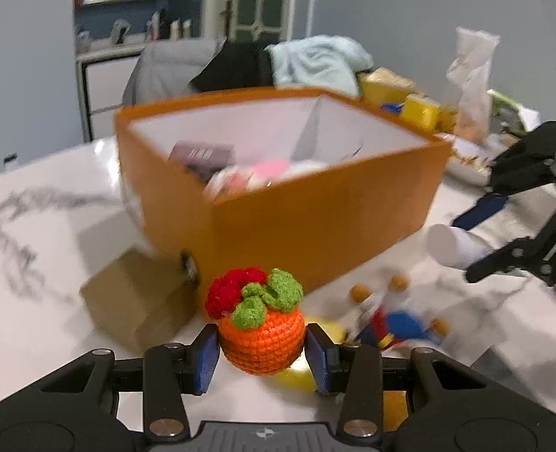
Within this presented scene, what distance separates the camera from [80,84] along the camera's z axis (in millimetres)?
1497

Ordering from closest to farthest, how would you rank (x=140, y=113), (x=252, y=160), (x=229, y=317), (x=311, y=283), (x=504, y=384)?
1. (x=229, y=317)
2. (x=504, y=384)
3. (x=311, y=283)
4. (x=140, y=113)
5. (x=252, y=160)

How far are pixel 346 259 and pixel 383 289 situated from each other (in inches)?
1.90

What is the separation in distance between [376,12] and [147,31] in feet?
5.85

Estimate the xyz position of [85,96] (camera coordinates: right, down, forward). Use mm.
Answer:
(-1090, -769, 1558)

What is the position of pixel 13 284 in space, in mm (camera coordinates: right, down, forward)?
(-253, 50, 238)

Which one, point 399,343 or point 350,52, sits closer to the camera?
point 399,343

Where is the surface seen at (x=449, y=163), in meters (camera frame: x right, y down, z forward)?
(0.292, -0.111, 0.504)

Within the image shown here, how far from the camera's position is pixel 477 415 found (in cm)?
5.3

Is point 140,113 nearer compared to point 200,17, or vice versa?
point 140,113

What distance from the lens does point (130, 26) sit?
74.43 inches

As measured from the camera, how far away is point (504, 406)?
0.177 ft

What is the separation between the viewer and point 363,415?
0.205 feet

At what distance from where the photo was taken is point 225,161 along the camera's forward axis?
0.914 ft

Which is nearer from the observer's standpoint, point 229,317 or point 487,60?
point 229,317

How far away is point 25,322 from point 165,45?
96.5cm

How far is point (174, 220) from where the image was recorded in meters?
0.22

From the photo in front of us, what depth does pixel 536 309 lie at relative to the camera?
28.3cm

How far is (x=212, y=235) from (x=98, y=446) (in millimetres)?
135

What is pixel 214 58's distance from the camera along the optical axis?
0.89 metres

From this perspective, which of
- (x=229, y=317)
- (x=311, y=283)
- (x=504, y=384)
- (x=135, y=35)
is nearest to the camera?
(x=229, y=317)

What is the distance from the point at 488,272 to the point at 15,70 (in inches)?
76.32

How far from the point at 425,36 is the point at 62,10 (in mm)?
1661
